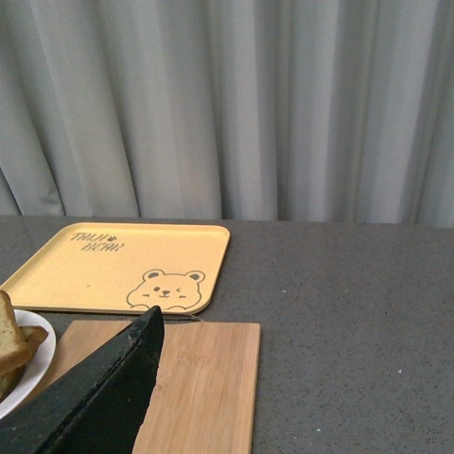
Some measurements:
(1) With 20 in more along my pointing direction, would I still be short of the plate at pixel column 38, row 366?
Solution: Nope
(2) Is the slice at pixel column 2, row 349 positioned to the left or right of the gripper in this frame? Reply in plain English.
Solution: The side of the gripper that the slice at pixel column 2, row 349 is on is the left.
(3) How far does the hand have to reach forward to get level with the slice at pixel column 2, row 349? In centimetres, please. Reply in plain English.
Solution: Looking down the gripper's axis, the fingertips are behind the slice at pixel column 2, row 349 by 18.1 cm.
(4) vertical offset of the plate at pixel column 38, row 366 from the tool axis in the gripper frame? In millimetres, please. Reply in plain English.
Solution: In the end effector's frame, the vertical correction needed to align with the plate at pixel column 38, row 366 is 257 mm down.
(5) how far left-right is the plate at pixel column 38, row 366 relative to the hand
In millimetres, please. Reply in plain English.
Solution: To be in line with the plate at pixel column 38, row 366, the fingertips should slide 268 mm left.
